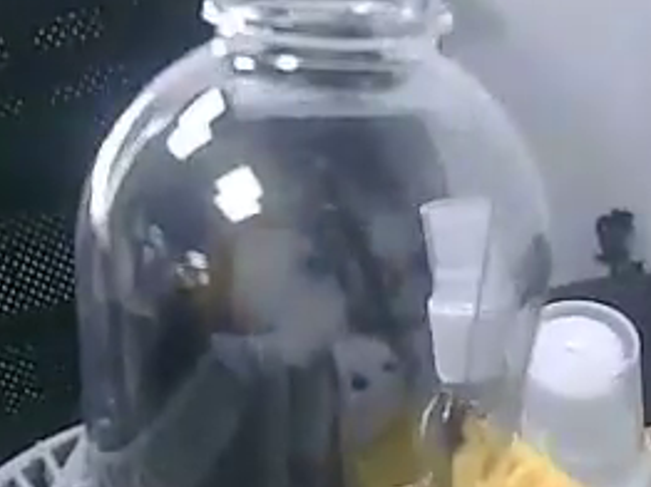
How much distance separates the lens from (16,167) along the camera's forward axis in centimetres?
42.2

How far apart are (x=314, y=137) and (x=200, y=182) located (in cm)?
1.0

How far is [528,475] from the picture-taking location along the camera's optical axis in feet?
0.359

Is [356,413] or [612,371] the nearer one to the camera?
[356,413]

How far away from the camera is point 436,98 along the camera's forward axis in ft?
0.320

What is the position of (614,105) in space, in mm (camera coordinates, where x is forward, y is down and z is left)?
(1648, -199, -416)

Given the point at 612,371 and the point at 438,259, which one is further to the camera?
the point at 612,371

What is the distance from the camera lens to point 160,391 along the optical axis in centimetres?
9.8

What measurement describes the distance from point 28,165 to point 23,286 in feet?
0.195

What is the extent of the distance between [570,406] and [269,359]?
0.235 ft

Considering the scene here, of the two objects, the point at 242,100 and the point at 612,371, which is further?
the point at 612,371

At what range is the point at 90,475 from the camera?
0.355 feet

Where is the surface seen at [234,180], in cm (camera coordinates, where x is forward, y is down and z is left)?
(9.4, -0.5, 0.8)

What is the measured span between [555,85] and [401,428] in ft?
5.277

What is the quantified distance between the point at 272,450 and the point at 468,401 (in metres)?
0.018

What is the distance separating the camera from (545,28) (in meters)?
1.621

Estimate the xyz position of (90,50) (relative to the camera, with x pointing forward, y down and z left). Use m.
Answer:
(0.386, -0.067, 0.081)

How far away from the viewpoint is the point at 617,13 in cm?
159.6

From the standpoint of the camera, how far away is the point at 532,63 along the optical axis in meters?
1.643

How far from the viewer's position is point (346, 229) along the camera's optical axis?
9.3 cm

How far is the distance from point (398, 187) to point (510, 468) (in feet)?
0.107
